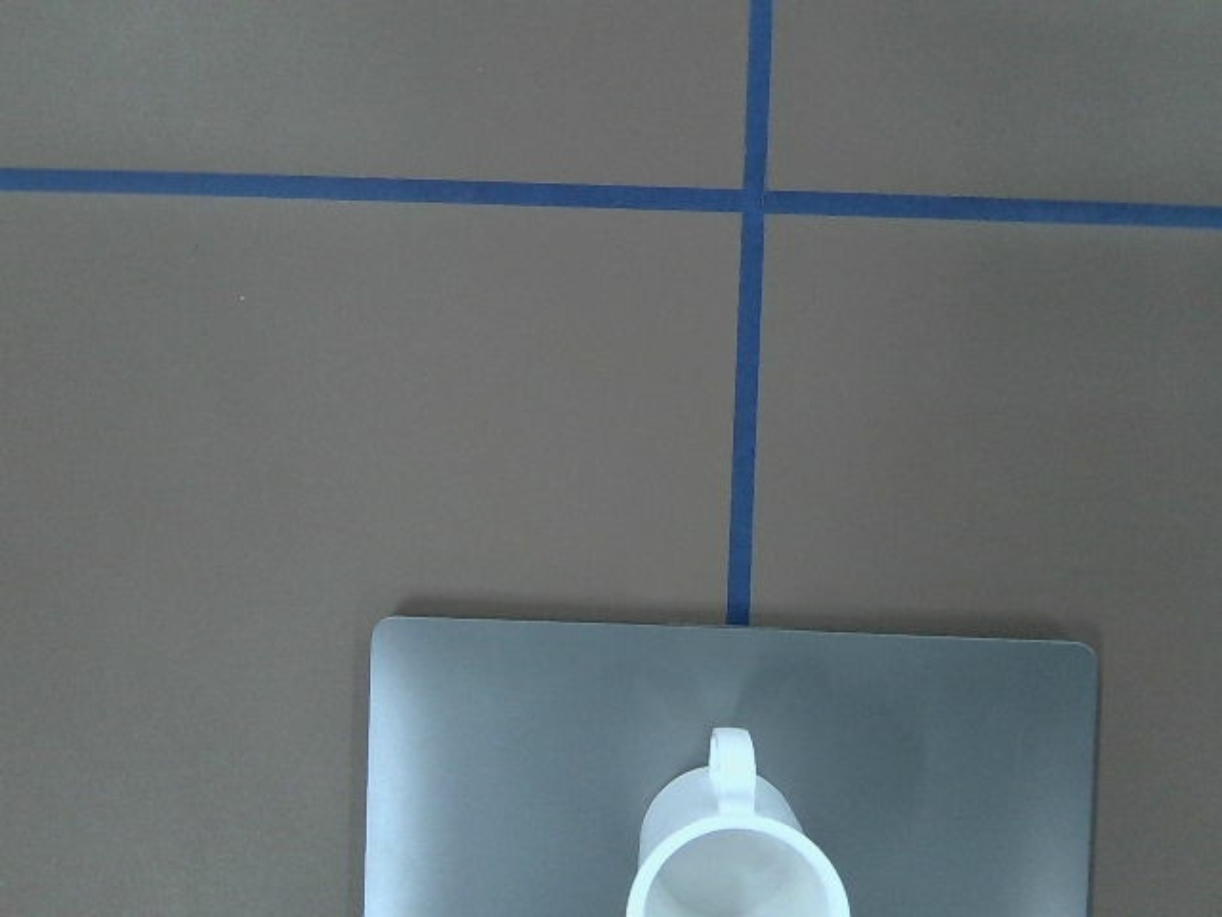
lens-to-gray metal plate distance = 37.3 centimeters
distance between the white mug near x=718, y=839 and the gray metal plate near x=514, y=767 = 8.9 centimeters
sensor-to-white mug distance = 35.8 centimeters
